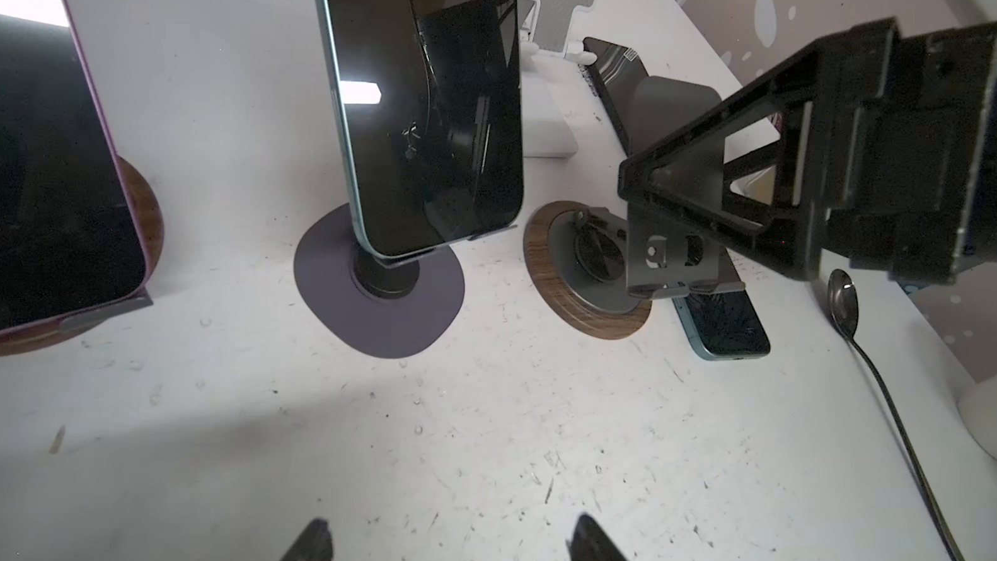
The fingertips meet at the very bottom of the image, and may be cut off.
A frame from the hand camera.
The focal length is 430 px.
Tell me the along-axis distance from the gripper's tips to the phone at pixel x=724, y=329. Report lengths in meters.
The phone at pixel x=724, y=329: 0.185 meters.
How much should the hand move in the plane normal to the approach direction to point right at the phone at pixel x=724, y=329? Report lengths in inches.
Go 7.4 inches to the right and 2.5 inches down.
